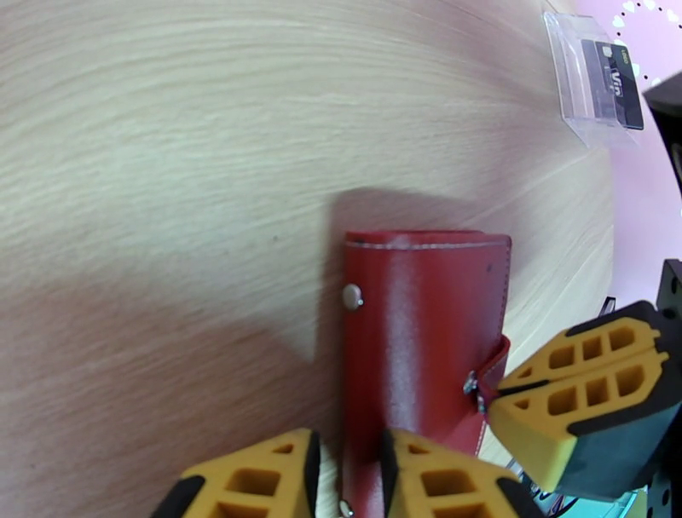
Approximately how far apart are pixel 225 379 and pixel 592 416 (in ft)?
0.325

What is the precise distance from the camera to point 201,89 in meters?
0.066

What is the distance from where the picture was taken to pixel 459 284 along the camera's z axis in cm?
9.8

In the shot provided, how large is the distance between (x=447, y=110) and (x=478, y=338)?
8.2 cm

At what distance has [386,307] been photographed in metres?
0.085

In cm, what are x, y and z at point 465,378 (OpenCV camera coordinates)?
(3.9, 3.6, 10.8)

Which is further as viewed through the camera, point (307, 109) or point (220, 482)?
point (307, 109)

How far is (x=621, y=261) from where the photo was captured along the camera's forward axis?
0.455 meters

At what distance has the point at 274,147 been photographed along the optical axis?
0.260 feet

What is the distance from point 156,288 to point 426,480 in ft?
0.238

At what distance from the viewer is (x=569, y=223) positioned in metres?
0.229

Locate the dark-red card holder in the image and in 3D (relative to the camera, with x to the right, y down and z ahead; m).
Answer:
(419, 342), at (0.020, 0.020, 0.091)

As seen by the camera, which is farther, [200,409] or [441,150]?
[441,150]

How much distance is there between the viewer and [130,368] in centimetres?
6.3

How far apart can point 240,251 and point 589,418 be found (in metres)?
0.103

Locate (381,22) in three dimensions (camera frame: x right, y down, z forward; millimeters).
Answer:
(12, -79, 95)

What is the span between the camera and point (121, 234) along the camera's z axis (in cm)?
6.0

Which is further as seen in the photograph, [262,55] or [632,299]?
[632,299]

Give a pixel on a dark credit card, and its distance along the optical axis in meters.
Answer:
[615,82], 0.207 meters
